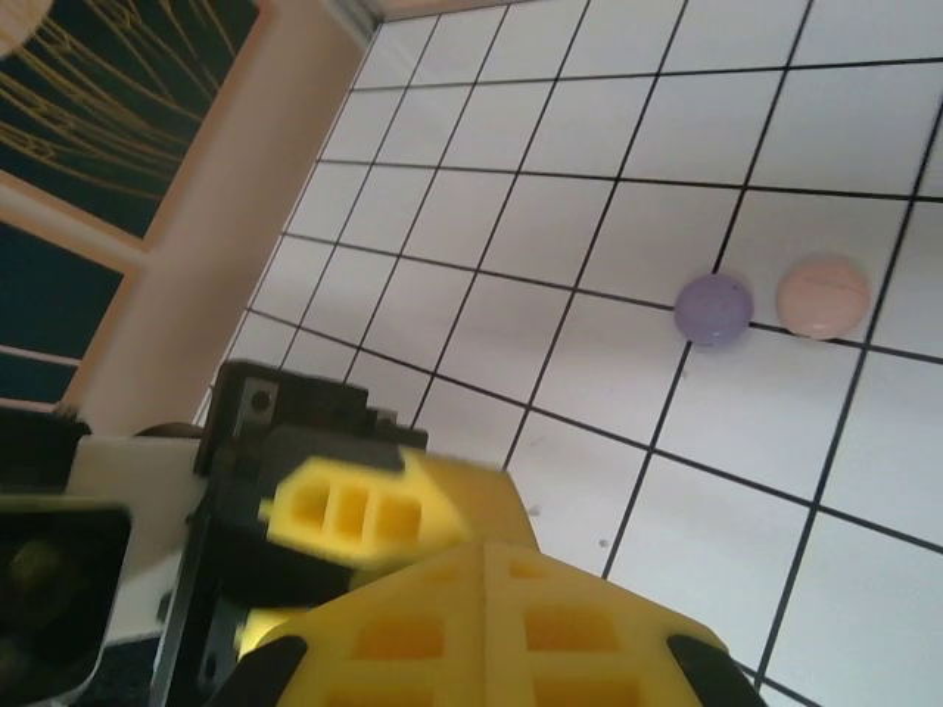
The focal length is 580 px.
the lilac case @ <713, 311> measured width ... 48 mm
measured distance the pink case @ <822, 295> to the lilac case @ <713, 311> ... 62 mm
